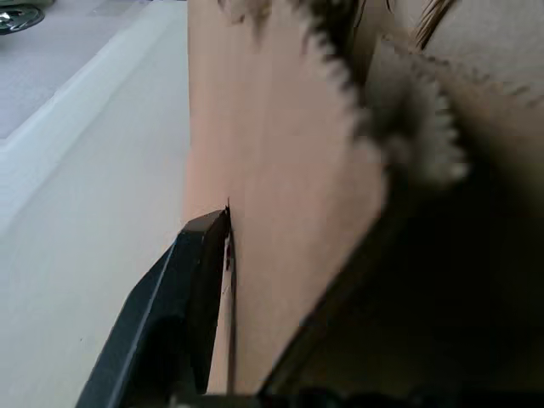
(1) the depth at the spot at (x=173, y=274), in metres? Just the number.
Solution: 0.06
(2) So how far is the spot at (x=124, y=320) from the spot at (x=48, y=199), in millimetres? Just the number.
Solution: 207
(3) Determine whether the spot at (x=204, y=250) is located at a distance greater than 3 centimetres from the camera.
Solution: yes
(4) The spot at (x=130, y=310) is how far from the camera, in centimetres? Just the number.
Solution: 6
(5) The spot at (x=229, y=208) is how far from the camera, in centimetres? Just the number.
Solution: 10
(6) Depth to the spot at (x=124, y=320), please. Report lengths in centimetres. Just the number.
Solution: 6
